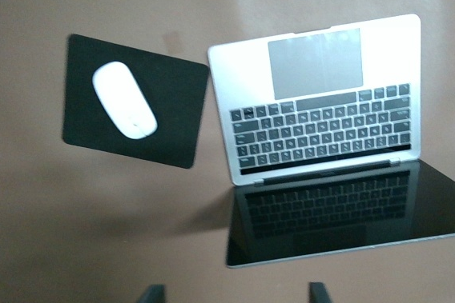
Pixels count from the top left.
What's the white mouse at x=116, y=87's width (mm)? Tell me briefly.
Just about 58mm.
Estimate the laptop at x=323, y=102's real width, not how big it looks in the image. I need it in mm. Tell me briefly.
Roughly 215mm.
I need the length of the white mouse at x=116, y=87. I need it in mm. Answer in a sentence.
I'd say 114mm.
